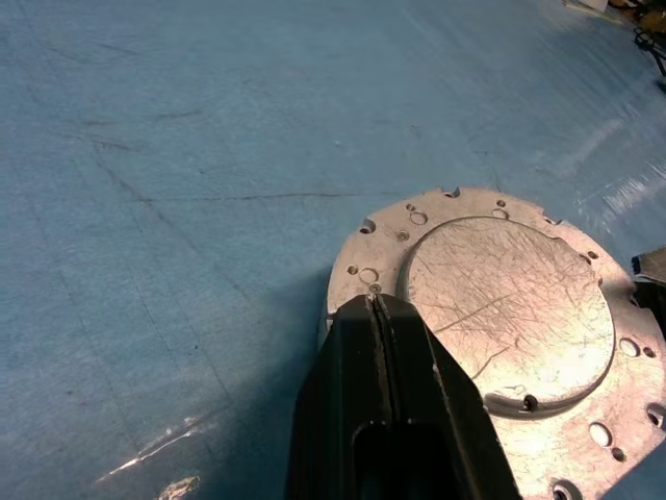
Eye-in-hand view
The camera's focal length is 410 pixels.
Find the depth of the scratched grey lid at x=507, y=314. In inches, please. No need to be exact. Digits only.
4
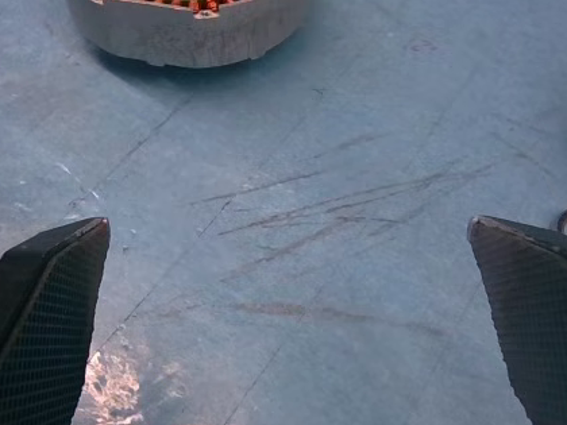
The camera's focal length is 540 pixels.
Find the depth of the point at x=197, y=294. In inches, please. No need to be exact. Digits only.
6
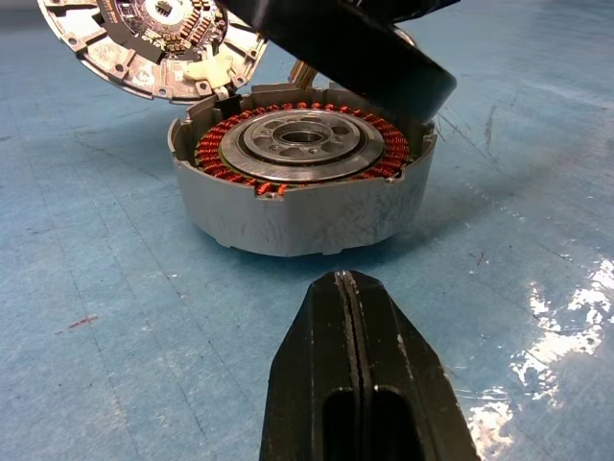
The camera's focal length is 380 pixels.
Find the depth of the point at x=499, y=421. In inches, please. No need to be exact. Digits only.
4
